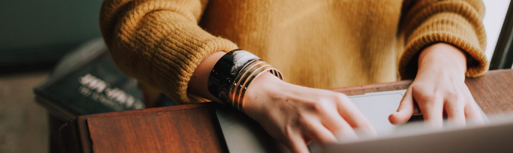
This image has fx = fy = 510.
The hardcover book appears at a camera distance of 114.9 centimetres.
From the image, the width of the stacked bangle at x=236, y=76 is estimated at 6.1 centimetres.
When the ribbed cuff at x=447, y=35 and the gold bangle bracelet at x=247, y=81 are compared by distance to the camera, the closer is the gold bangle bracelet.
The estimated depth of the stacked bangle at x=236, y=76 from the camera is 51.7 centimetres.
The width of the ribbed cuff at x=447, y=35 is 9.6 centimetres.
